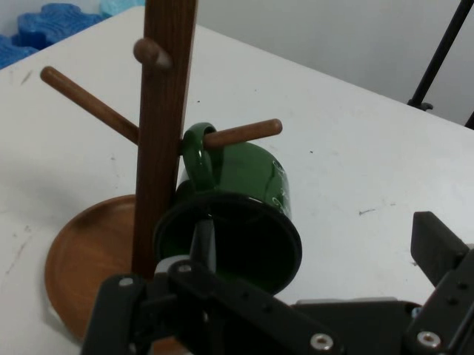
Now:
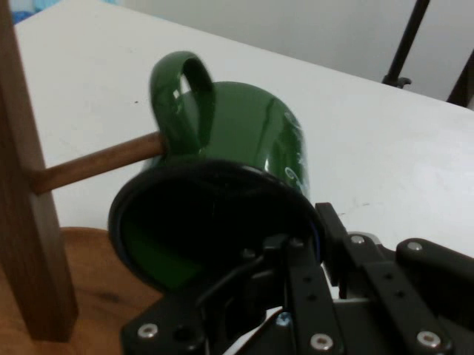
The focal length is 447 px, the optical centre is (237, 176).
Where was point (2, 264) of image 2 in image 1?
[135, 207]
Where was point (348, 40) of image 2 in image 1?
[377, 64]
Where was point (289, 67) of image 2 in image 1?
[328, 83]
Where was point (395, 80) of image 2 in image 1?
[418, 104]
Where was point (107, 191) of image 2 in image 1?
hidden
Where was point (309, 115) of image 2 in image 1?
[346, 126]
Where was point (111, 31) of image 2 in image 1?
hidden
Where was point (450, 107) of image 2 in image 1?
[469, 131]
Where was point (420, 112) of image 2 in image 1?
[442, 132]
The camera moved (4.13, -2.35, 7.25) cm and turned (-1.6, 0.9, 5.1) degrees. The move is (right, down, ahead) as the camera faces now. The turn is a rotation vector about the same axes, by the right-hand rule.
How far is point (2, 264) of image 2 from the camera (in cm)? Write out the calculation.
In image 1: (135, 207)
Lens distortion: small
With the camera's turn undone = (135, 207) rotated by (1.6, -0.9, -5.1) degrees = (130, 204)
Shift in x = 130 − 2 = 128 px
Pixels from centre = 130 − 237 = -107 px
Depth = (focal length × move right − pixels from centre × move ahead) ÷ shift = (447 × 4.13 − (-107) × 7.25) ÷ 128 = (1846.11 − (-775.75)) ÷ 128 = 2621.86 ÷ 128 = 20.5 cm
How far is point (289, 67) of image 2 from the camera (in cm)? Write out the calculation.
In image 1: (328, 83)
Lens distortion: small
With the camera's turn undone = (328, 83) rotated by (1.6, -0.9, -5.1) degrees = (312, 63)
Shift in x = 312 − 289 = 23 px
Pixels from centre = 312 − 237 = 75 px
Depth = (focal length × move right − pixels from centre × move ahead) ÷ shift = (447 × 4.13 − 75 × 7.25) ÷ 23 = (1846.11 − 543.75) ÷ 23 = 1302.36 ÷ 23 = 56.6 cm
